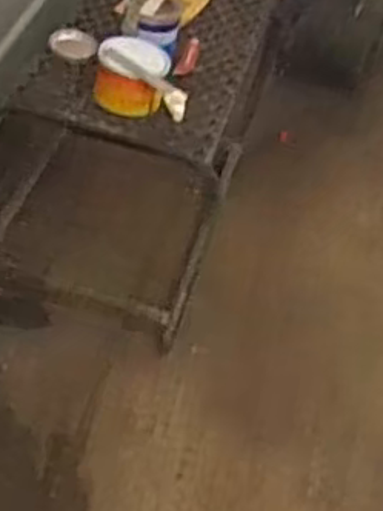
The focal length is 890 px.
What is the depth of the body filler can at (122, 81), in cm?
156.6
